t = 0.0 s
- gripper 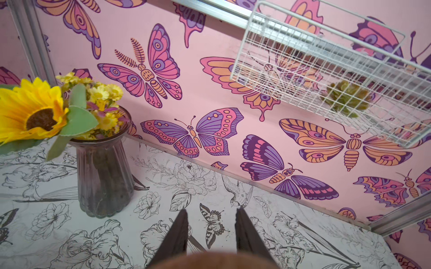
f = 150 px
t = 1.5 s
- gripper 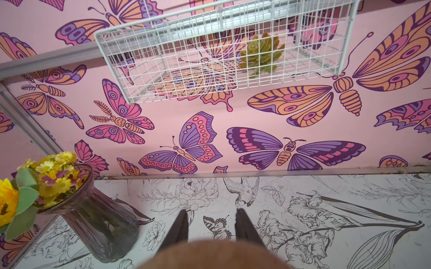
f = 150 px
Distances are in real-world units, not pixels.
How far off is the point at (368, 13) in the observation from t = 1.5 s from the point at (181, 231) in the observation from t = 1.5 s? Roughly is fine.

435 millimetres

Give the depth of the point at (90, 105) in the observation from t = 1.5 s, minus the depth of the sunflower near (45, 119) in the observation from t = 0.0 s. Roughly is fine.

273 millimetres

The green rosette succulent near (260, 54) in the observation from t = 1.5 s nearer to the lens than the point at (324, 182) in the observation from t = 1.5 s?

yes

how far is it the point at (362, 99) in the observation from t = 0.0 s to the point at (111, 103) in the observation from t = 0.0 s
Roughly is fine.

357 millimetres

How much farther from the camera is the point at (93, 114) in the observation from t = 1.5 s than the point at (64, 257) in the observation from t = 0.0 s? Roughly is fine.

197 millimetres

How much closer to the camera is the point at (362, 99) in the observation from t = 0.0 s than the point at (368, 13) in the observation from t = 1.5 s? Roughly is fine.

60 millimetres

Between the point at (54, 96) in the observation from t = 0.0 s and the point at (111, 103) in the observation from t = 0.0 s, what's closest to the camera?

the point at (54, 96) in the observation from t = 0.0 s

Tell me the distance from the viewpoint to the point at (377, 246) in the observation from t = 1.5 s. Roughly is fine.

298 millimetres

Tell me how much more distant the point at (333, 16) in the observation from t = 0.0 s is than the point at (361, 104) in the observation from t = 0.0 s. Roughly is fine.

65 millimetres

